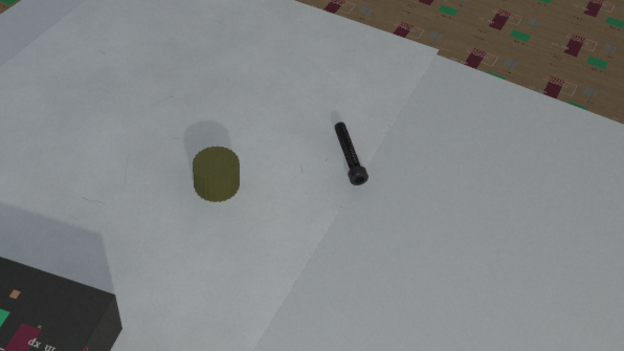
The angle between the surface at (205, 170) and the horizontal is 0°.
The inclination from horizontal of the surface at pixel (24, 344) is 0°.
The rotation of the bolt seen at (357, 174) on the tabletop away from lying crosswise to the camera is 77°.
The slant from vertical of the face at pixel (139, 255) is 90°.
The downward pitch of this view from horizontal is 48°.
